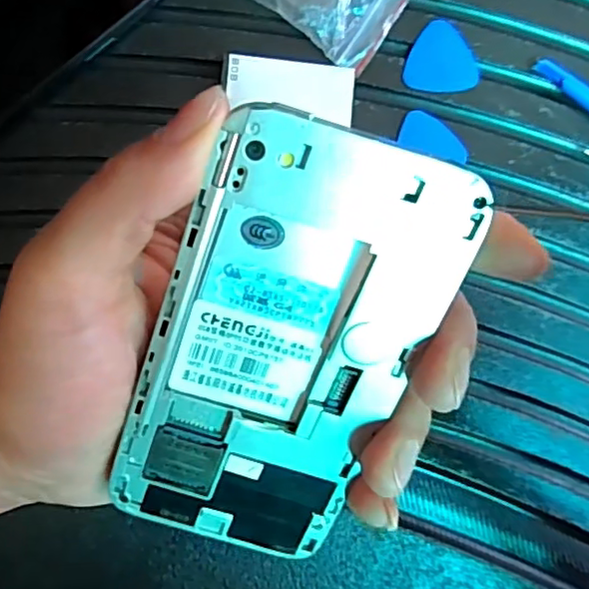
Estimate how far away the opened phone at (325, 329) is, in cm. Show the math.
Edge pixels: (369, 135), (227, 543)
Actual span parallel to the image plane ≈ 10.5 cm
Apparent span = sqrt((369 - 227)^2 + (543 - 135)^2) = 432 px
Focal length ≈ 620 px
Depth = focal length * actual span / apparent span = 620 * 10.5 / 432 = 15.1 cm
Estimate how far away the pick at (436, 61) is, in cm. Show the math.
Edge pixels: (402, 68), (480, 68)
Actual span parallel to the image plane ≈ 3.2 cm
Apparent span = 480 - 402 = 78 px
Depth = focal length * actual span / apparent span = 620 * 3.2 / 78 = 25.4 cm
